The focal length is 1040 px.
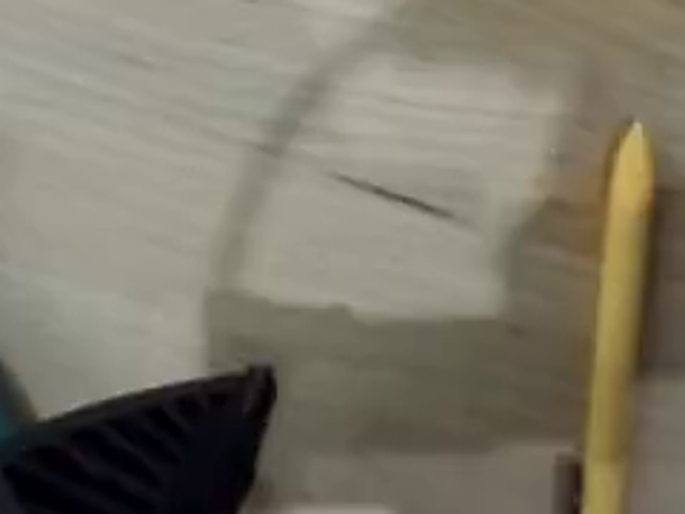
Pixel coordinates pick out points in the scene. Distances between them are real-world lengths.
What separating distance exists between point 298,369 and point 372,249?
36 millimetres

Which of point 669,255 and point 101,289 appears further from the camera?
point 101,289

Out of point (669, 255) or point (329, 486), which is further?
point (329, 486)

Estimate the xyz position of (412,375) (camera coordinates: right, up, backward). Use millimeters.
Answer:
(18, -30, -260)

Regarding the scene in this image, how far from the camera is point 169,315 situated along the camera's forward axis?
0.27 metres

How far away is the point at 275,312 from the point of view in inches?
10.38

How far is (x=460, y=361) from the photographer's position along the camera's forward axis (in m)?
0.26

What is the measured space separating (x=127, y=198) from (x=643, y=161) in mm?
125

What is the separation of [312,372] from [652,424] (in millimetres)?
86

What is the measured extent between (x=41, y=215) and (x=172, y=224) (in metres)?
0.03

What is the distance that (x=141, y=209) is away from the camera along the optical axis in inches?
10.47

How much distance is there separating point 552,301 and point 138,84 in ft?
0.37

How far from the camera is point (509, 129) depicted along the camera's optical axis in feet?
0.82

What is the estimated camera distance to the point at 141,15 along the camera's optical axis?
0.854 feet

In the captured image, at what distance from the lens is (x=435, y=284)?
0.26 metres

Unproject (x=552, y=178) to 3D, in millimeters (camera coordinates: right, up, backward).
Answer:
(51, 19, -249)

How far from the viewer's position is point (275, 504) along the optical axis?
270mm

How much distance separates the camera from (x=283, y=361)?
265 mm

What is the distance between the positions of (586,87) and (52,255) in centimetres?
13.7

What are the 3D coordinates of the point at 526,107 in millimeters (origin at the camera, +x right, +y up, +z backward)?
(44, 36, -248)
